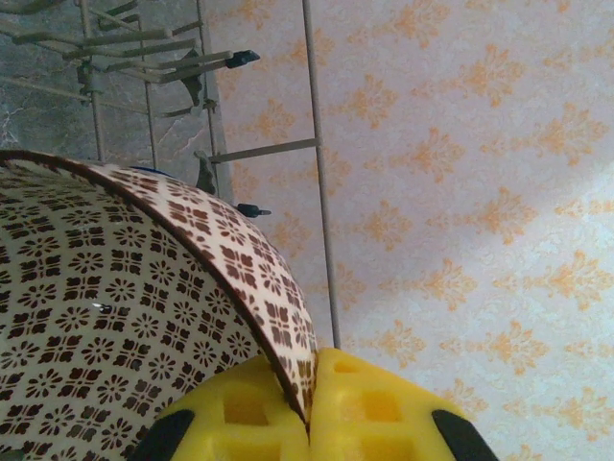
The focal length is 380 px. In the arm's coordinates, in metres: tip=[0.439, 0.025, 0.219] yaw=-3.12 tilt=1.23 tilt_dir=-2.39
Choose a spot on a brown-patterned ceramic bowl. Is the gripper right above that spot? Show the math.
Brown-patterned ceramic bowl: at (115, 317)
Spot straight below the gripper: (125, 354)
Error right in the picture: about -0.003 m
Error up in the picture: about 0.011 m
Picture right, in the arm's axes = (cos(yaw), sin(yaw)) = (cos(-3.12), sin(-3.12)) = (-1.000, -0.022)
Picture up, in the arm's axes = (-sin(yaw), cos(yaw)) = (0.022, -1.000)
Move = error right * picture right + error up * picture up = -0.003 * (-1.000, -0.022) + 0.011 * (0.022, -1.000) = (0.003, -0.011) m
Goal = tip + move = (0.439, 0.025) + (0.003, -0.011) = (0.442, 0.014) m
Distance to move = sqrt(0.003^2 + (-0.011)^2) = 0.011 m
Lined up (within 0.02 m)? 0.011 < 0.02, so yes
